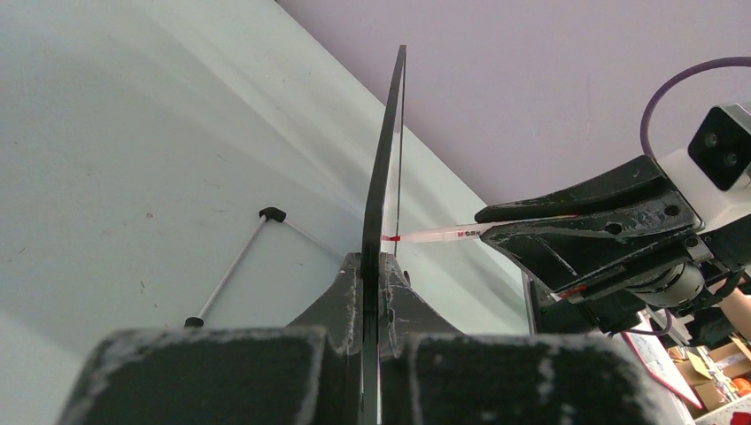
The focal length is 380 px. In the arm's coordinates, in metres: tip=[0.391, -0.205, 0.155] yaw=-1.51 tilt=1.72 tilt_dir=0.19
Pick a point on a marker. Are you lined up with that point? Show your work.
Marker: at (462, 232)
Where the gripper would land if it went straight down: (215, 403)
Error right in the image ≈ 0.082 m
Error up in the image ≈ 0.085 m
Image right, in the arm's axes = (cos(yaw), sin(yaw)) = (cos(-1.51), sin(-1.51)) = (0.061, -0.998)
Image up, in the arm's axes = (-sin(yaw), cos(yaw)) = (0.998, 0.061)
Move = error right × image right + error up × image up = 0.082 × (0.061, -0.998) + 0.085 × (0.998, 0.061) = (0.090, -0.077) m
Goal = tip + move = (0.391, -0.205) + (0.090, -0.077) = (0.481, -0.282) m
Length of the move = √(0.090² + (-0.077)²) = 0.118 m
Lined up (within 0.02 m)? 0.118 ≥ 0.02, so no
